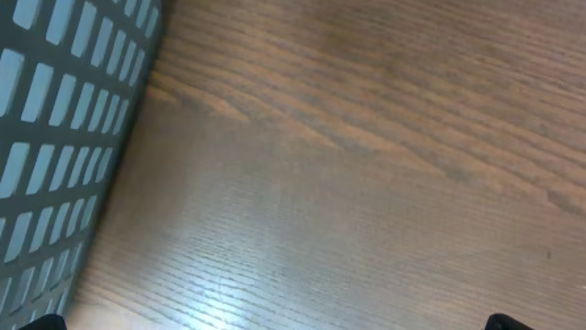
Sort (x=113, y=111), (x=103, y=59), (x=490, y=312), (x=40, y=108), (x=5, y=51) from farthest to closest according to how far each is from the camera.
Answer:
1. (x=490, y=312)
2. (x=113, y=111)
3. (x=103, y=59)
4. (x=40, y=108)
5. (x=5, y=51)

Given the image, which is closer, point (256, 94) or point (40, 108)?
point (40, 108)

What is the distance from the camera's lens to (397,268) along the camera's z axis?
34.2cm

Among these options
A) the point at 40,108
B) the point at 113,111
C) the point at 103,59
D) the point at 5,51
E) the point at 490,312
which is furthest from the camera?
the point at 490,312

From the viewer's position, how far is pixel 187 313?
0.345 metres

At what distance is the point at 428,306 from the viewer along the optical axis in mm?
341

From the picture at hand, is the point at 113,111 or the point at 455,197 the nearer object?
the point at 113,111

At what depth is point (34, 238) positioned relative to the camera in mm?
236

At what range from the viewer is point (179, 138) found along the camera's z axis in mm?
348

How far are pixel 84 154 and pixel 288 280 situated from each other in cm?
18.1

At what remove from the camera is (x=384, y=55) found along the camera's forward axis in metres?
0.346

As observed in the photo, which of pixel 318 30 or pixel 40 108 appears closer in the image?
pixel 40 108

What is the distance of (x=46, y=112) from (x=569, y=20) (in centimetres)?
37.1

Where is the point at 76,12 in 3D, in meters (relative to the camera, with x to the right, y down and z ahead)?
(-0.103, -0.072, 0.200)

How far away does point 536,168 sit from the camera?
1.119 feet

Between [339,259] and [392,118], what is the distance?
4.71 inches

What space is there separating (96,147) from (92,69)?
0.070 meters

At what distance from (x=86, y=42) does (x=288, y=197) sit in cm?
18.6

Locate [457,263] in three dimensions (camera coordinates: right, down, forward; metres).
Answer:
(0.131, 0.079, 0.341)

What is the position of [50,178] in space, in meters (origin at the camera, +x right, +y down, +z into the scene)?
(-0.137, 0.007, 0.232)

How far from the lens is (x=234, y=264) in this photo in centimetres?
34.5

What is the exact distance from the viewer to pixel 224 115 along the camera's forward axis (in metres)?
0.348

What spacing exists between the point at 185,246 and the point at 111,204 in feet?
0.238
